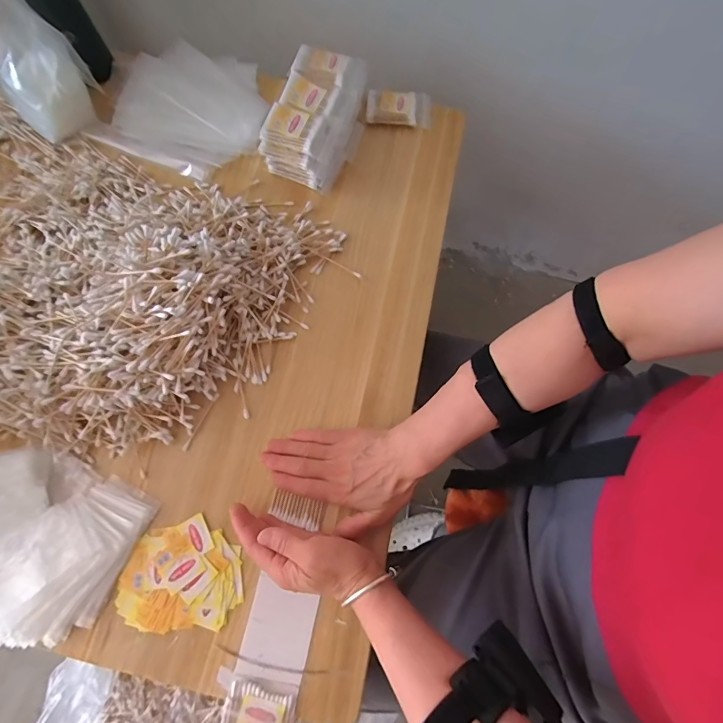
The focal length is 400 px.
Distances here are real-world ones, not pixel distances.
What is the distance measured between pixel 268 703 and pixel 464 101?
73.2 centimetres

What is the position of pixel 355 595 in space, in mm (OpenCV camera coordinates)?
(-4, 190, 324)

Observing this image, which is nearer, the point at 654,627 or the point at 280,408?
the point at 654,627

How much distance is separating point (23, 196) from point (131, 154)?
14.5 cm

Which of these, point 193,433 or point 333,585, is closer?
point 333,585

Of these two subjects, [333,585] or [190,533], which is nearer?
[333,585]

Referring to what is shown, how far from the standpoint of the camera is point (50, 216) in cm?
48.1

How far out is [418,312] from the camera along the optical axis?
47.0 centimetres

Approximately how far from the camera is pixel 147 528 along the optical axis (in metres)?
0.398

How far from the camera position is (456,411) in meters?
0.351

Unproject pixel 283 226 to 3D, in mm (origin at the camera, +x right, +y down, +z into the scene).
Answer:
(-95, -166, 491)

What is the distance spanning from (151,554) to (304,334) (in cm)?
26.8

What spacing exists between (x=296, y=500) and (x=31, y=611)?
0.793ft

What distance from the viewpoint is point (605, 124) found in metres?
0.475

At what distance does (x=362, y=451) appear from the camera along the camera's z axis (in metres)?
0.397

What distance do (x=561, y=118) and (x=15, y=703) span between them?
4.510 ft

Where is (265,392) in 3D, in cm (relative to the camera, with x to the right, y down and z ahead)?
(-10.6, 3.5, 44.4)

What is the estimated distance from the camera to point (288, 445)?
0.417 metres

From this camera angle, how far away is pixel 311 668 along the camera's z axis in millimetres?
363

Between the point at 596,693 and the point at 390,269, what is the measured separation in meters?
0.439

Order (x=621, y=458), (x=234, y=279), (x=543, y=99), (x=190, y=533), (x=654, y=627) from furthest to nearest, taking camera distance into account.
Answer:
1. (x=543, y=99)
2. (x=234, y=279)
3. (x=190, y=533)
4. (x=621, y=458)
5. (x=654, y=627)

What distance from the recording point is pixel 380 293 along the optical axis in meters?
0.478

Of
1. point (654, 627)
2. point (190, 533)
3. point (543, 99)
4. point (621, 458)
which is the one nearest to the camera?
point (654, 627)
